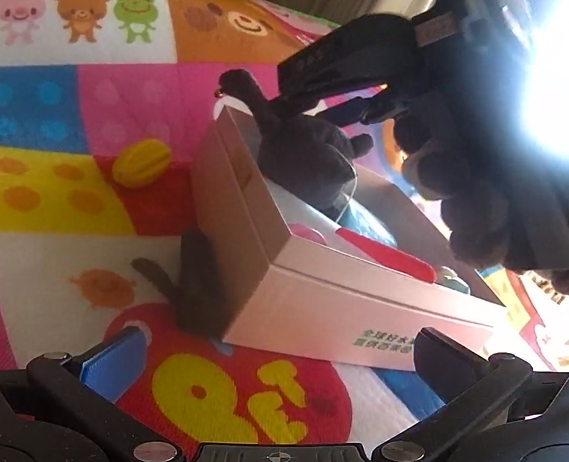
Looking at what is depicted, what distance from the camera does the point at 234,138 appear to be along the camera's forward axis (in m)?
0.278

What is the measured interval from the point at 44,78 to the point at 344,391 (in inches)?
12.87

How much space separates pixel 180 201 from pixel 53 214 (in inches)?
4.28

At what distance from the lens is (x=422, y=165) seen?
211 millimetres

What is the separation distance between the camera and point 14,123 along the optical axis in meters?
0.261

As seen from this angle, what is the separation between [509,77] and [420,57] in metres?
0.050

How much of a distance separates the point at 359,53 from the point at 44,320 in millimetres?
197

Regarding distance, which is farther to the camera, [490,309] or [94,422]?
[490,309]

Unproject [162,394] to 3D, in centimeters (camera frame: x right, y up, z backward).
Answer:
(-4.9, -6.7, -15.7)

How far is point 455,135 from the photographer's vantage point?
19.7cm

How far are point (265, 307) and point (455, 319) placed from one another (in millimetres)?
129

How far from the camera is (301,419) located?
0.610 ft

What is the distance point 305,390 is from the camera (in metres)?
0.205

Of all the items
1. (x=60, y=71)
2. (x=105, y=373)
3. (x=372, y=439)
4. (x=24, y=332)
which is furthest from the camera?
(x=60, y=71)

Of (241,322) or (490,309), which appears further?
(490,309)

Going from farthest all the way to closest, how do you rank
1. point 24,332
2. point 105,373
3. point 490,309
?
point 490,309 > point 24,332 > point 105,373

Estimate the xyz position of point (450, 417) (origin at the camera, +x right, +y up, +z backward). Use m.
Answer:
(0.033, -0.037, -0.073)

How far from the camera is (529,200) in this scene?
172 mm

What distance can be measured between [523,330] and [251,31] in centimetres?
55.4

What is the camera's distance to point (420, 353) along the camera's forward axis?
12.7 cm

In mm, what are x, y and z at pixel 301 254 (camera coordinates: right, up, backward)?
(7, -10, -187)

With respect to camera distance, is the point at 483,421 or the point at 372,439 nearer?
the point at 483,421

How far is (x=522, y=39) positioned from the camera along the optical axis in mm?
161
